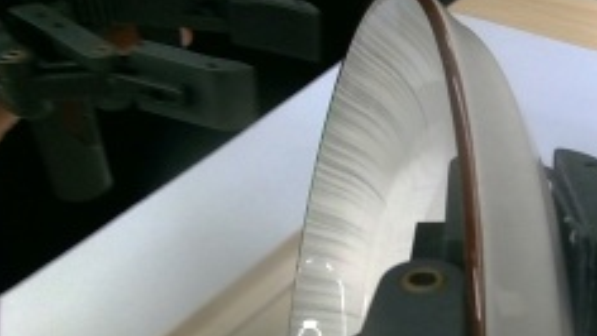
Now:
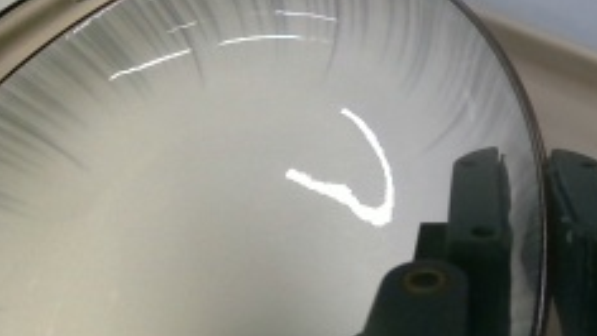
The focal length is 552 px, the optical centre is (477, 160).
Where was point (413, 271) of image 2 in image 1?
on the gripper
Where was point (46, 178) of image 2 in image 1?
out of view
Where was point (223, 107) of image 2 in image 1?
out of view
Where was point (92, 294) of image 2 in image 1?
out of view
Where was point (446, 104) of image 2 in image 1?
out of view
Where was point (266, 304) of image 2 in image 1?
out of view
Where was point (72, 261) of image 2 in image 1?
out of view
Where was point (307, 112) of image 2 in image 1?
out of view
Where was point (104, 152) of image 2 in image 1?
out of view
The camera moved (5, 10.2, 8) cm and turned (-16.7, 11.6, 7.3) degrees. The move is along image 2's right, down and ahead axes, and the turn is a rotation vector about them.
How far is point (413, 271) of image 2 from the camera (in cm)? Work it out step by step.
Same point in image 1: it moves with the camera, so can't triangulate
Depth ≈ 7.1 cm
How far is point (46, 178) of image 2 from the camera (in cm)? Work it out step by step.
Same point in image 1: out of view, so can't triangulate
Depth ≈ 16.8 cm
